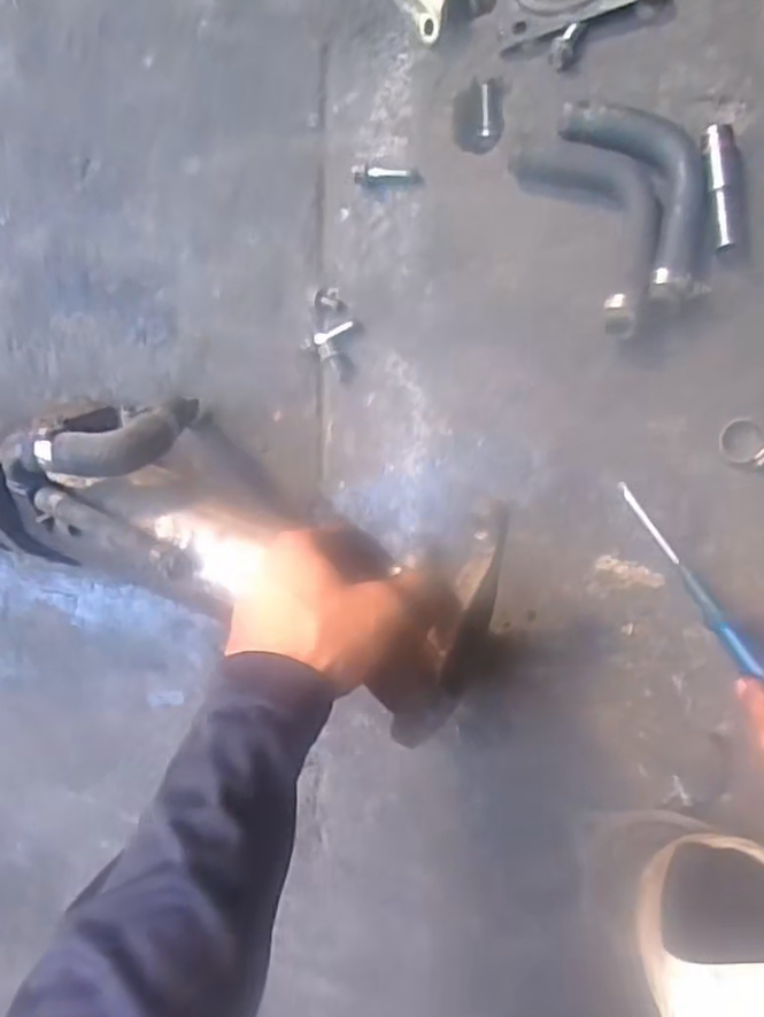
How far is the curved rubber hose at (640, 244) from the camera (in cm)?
50.4
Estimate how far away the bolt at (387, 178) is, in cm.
54.3
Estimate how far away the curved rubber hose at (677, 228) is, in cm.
49.9
